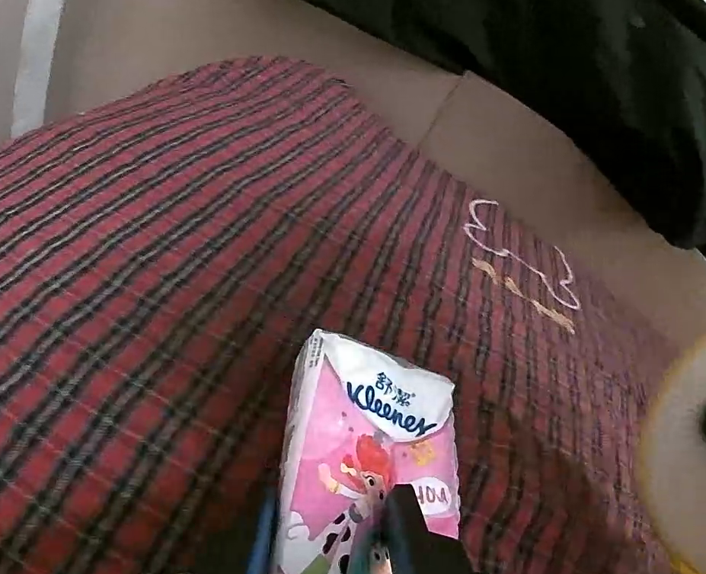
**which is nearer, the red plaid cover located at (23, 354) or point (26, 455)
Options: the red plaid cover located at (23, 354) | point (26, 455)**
point (26, 455)

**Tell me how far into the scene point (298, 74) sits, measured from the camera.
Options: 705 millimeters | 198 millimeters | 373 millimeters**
373 millimeters

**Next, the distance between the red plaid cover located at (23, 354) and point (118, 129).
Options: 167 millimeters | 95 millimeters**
167 millimeters

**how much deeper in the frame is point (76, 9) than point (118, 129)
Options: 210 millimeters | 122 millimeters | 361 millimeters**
210 millimeters

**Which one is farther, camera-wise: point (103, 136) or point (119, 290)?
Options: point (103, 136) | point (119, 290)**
point (103, 136)

